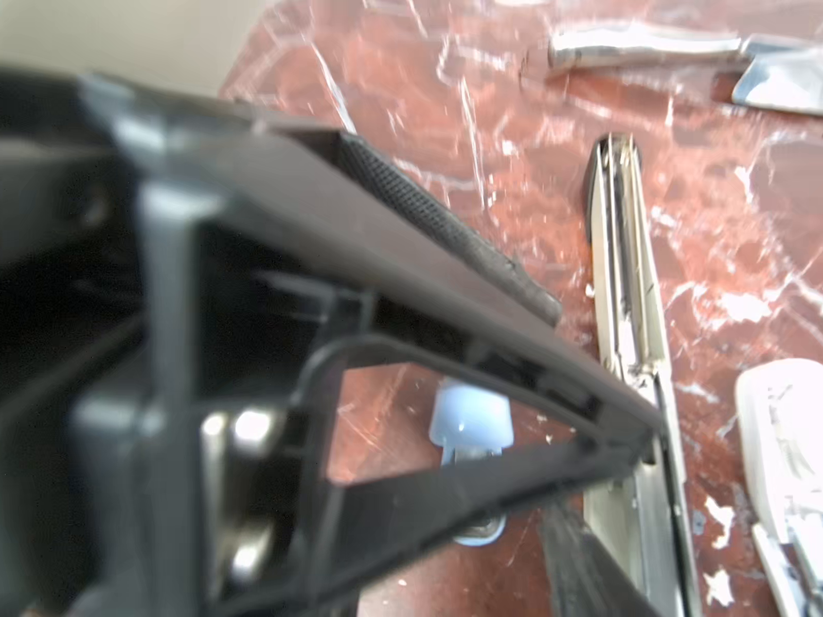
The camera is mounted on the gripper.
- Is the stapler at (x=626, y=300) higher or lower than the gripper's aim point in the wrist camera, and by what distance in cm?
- up 1.7 cm
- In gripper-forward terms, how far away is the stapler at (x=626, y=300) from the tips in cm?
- approximately 8.9 cm
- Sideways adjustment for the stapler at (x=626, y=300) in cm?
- right 8.6 cm
